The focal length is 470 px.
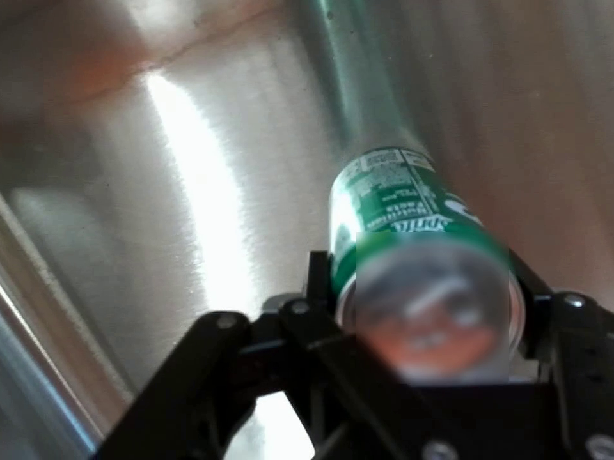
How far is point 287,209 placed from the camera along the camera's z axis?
0.23 metres

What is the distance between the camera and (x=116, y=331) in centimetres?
26.3

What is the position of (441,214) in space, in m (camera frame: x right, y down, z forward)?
(0.041, -0.005, 0.141)

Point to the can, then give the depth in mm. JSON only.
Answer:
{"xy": [390, 192], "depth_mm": 159}

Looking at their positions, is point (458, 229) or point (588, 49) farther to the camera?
point (588, 49)

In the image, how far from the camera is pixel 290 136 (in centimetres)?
22.1

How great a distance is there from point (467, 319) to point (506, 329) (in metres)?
0.01

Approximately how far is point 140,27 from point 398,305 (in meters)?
0.17

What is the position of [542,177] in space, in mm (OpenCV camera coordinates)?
(108, -24, 212)

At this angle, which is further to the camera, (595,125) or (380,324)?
(595,125)

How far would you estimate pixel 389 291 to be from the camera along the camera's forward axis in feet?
0.44

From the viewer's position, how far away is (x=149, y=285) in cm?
25.6

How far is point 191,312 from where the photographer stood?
259mm

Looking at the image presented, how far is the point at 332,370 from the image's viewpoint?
0.09m

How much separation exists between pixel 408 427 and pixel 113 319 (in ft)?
0.74

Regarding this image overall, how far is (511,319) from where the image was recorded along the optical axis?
0.440ft

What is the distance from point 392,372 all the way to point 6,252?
0.719 feet
